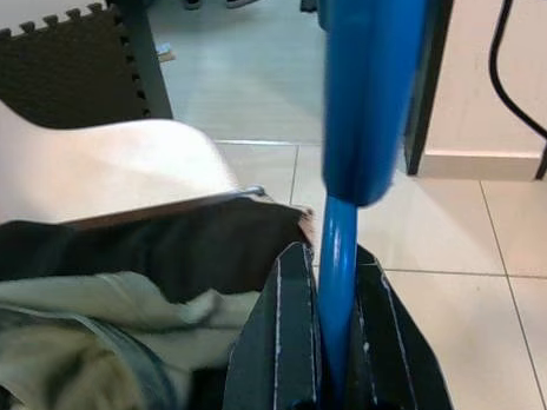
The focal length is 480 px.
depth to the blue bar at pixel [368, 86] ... 2.8 in.
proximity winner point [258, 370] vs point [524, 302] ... Point [258, 370].
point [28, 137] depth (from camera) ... 33.7 in.
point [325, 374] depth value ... 3.1 in.
